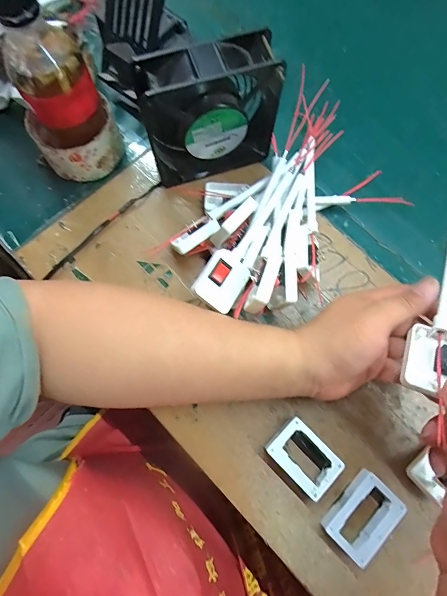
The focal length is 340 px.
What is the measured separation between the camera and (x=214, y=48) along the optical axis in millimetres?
263

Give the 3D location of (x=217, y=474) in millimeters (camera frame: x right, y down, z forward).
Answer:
(-5, 155, 295)

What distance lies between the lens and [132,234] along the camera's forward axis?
349mm

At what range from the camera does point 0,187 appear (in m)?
0.36

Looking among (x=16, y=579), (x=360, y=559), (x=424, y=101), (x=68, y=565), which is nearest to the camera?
(x=16, y=579)

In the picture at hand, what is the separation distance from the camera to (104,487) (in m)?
0.28

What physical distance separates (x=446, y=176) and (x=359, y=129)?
11.0cm

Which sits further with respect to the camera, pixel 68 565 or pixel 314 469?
pixel 314 469

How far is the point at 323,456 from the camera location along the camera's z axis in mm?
288

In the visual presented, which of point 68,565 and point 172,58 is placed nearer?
point 68,565

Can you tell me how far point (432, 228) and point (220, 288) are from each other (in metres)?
0.24

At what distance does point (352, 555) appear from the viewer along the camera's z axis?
268 millimetres

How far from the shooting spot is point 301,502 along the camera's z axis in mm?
292

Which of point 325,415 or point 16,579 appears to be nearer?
point 16,579

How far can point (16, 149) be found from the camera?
0.37m

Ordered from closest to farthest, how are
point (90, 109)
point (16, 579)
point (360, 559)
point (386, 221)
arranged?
point (16, 579) → point (360, 559) → point (90, 109) → point (386, 221)

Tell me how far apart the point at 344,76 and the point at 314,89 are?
0.04 m

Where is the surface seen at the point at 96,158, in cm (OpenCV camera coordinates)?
(-12.9, -14.1, 34.2)

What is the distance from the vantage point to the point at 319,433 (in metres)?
0.30

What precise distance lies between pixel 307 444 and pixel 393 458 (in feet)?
0.26

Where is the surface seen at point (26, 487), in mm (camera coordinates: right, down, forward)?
(-153, 147, 261)

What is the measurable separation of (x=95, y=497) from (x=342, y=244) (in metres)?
0.32

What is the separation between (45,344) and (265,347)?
0.16 metres
